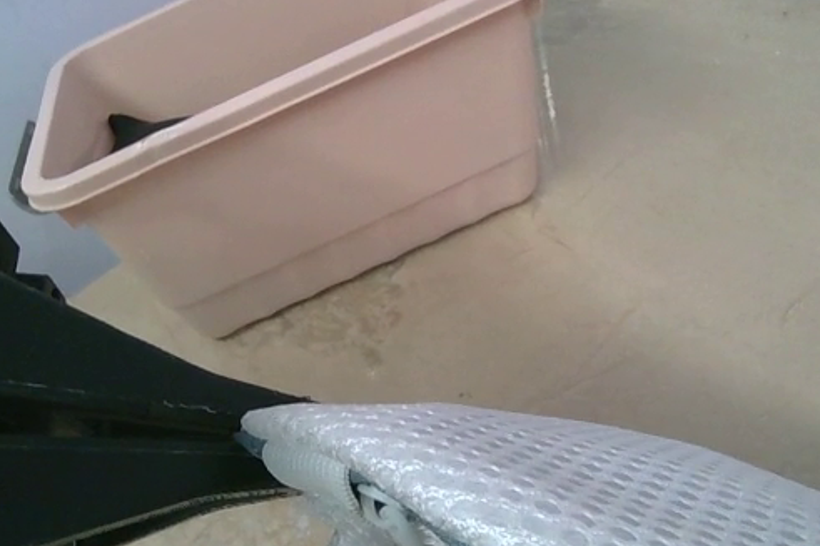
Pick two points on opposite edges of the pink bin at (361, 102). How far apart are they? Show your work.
Actual size ≈ 25.3 cm
Opposite edges: (79, 223), (533, 18)
Size in pixels = √((533 - 79)² + (223 - 18)²) = 498 px
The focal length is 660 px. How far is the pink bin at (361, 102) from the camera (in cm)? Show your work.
Distance from the camera = focal length · actual size / size in pixels = 660 · 25.3 / 498 = 33.5 cm
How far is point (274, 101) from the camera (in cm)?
31.1
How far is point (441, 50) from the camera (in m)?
0.320
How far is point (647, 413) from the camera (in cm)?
30.7
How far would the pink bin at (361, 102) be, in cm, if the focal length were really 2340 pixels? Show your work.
Distance from the camera = focal length · actual size / size in pixels = 2340 · 25.3 / 498 = 118.9 cm
